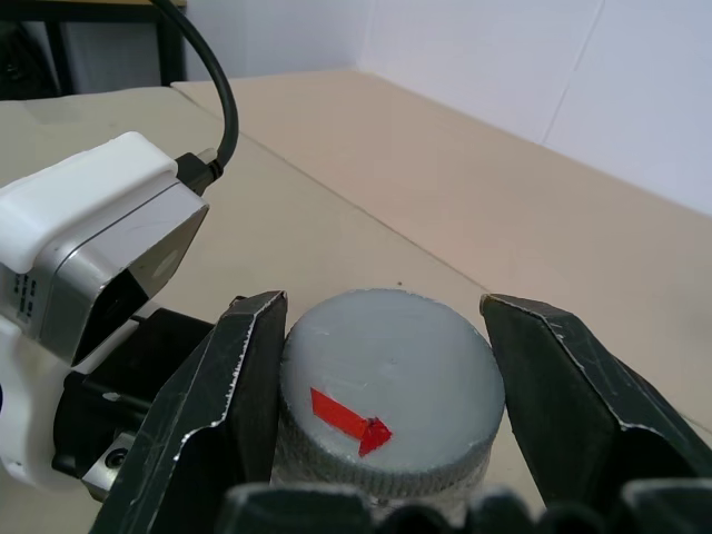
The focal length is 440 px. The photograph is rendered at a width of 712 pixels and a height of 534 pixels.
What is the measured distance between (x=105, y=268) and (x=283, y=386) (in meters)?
0.042

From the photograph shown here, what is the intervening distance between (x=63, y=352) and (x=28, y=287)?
2.0 cm

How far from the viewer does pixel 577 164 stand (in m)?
0.659

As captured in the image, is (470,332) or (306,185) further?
(306,185)

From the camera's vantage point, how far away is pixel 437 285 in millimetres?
357

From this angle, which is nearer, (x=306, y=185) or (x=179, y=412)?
(x=179, y=412)

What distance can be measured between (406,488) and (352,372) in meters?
0.022

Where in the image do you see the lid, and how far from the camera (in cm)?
(389, 389), 8.1 cm

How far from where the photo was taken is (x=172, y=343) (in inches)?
5.31

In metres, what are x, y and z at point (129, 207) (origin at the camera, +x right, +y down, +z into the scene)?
(-0.049, -0.013, 0.097)

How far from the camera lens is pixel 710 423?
11.18 inches

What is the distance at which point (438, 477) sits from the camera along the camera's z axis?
0.238ft

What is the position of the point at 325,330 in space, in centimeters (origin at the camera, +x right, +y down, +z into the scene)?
(-0.5, 1.4, 9.1)

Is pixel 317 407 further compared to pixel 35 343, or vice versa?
pixel 35 343

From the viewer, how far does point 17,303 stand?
93 millimetres

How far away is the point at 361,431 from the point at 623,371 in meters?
0.042

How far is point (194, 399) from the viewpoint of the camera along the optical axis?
6.2 cm

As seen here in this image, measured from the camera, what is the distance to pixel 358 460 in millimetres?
72
